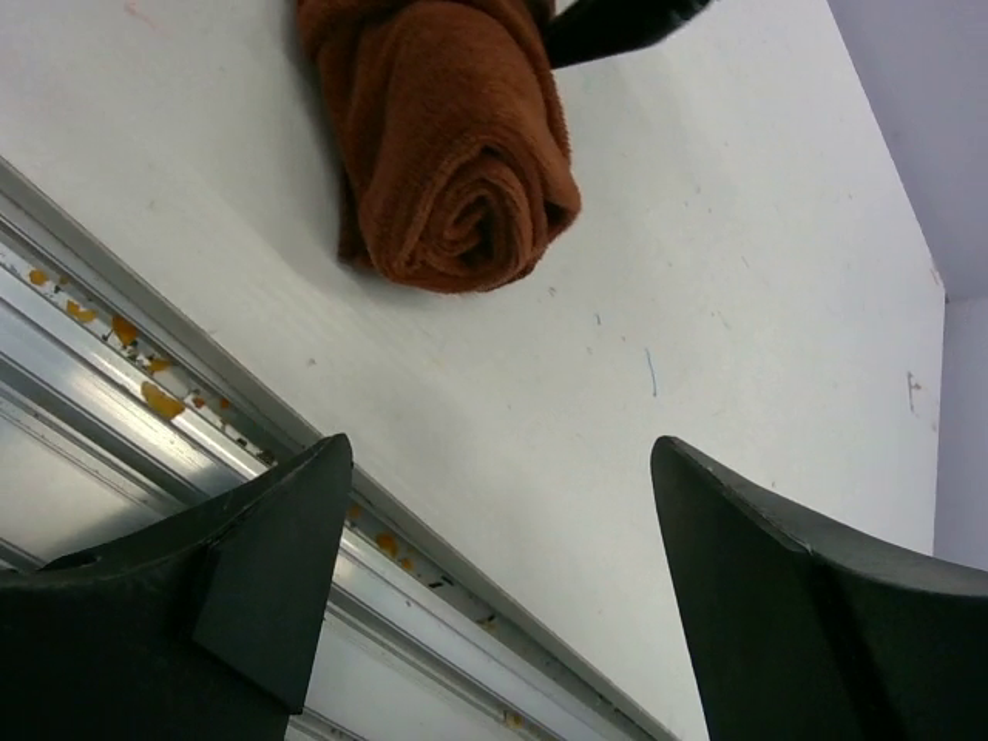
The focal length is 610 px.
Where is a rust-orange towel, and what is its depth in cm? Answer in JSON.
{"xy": [440, 93], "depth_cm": 16.0}
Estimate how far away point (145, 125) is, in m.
0.16
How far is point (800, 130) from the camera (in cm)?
50.2
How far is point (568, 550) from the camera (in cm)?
24.7
